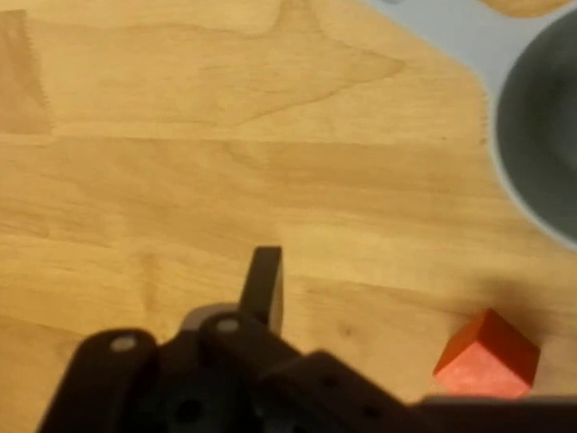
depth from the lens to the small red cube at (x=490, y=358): 25.3 cm
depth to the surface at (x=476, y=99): 24.2 cm
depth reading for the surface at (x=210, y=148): 32.4 cm
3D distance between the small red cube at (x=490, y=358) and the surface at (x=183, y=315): 20.6 cm
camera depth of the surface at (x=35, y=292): 46.1 cm
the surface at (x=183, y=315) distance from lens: 38.7 cm
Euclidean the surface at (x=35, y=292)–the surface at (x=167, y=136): 20.4 cm
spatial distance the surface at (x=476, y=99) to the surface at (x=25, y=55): 27.5 cm
